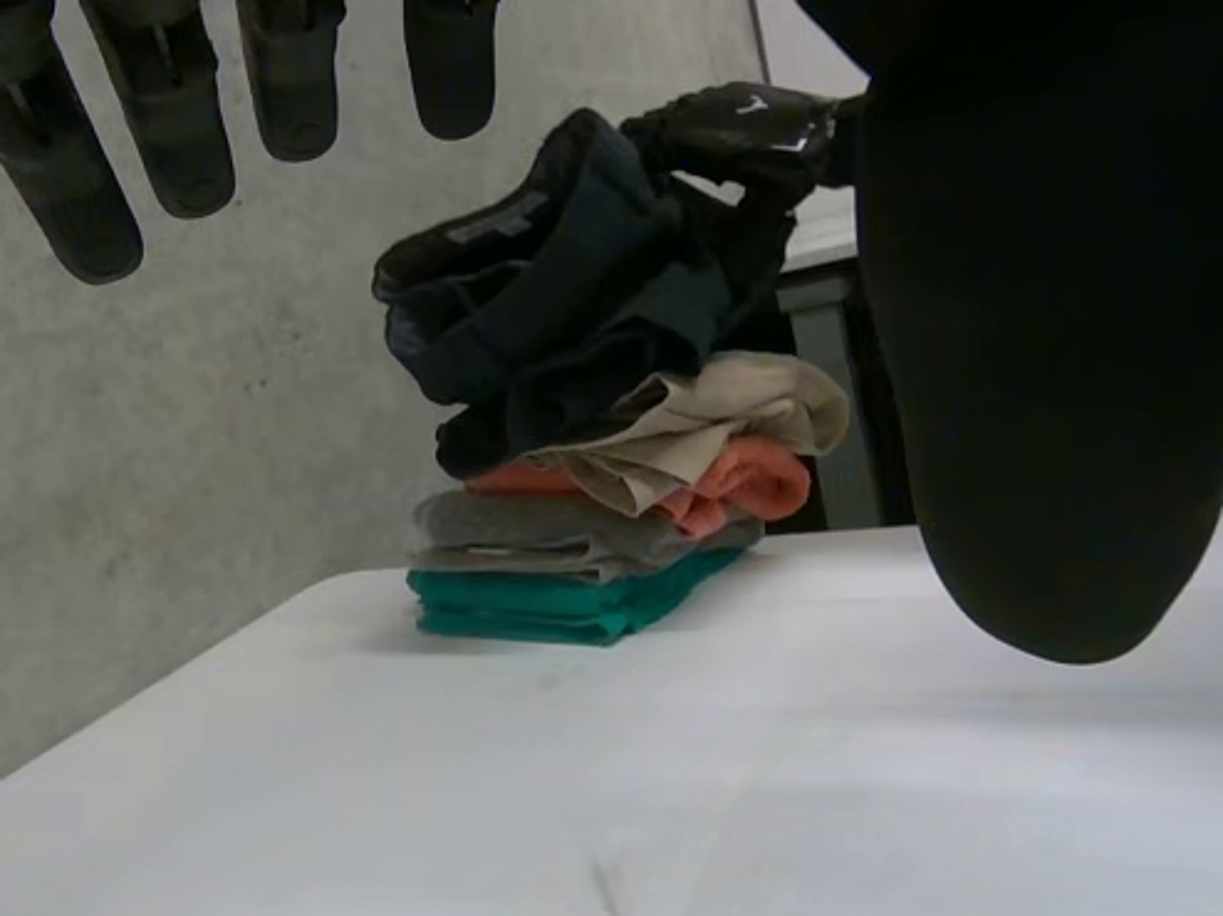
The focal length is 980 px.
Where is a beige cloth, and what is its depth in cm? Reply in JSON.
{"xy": [664, 436], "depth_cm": 60.6}
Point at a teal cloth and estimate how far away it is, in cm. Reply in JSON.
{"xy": [466, 605], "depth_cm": 71.5}
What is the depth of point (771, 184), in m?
0.571
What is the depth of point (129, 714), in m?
0.768
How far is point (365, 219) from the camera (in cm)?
112.5
